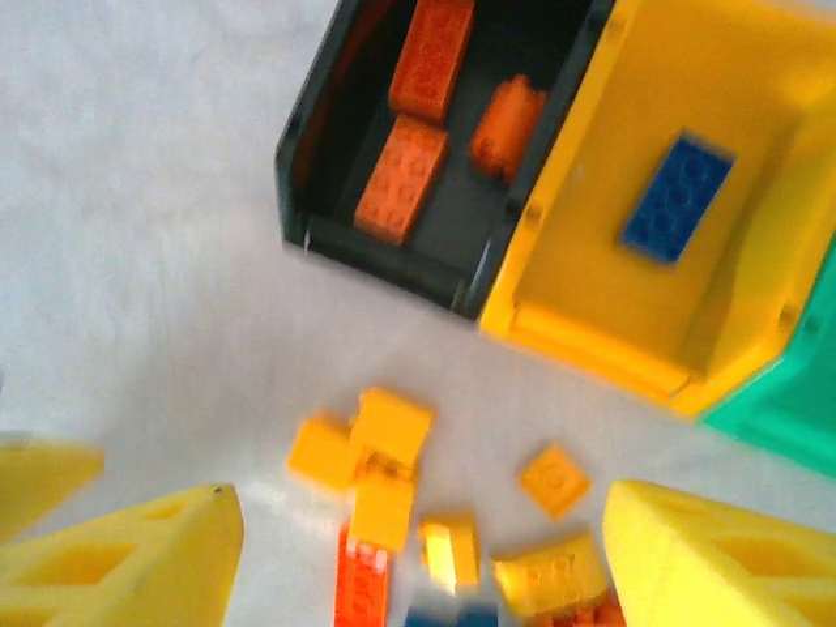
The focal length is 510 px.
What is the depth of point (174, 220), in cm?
34.0
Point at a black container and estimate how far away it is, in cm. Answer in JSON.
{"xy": [544, 39], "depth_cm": 29.5}
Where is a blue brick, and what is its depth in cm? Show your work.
Position in the image: (689, 179)
Edges: (646, 253), (707, 147)
Size in pixels = sqrt((707 - 646)^2 + (253 - 147)^2) = 122 px
True size: about 6.4 cm
Distance = focal length * true size / size in pixels = 510 * 6.4 / 122 = 26.8 cm
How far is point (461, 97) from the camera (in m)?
0.31
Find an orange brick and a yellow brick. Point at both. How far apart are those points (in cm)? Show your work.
Orange brick: at (410, 160), depth: about 29.3 cm
Yellow brick: at (389, 427), depth: about 28.5 cm
Gap across the image: about 15.2 cm
Depth gap = 29.3 - 28.5 = 0.8 cm
Total distance = sqrt(gap across the image^2 + depth gap^2) = sqrt(15.2^2 + 0.8^2) = 15.2 cm
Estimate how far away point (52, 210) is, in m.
0.35
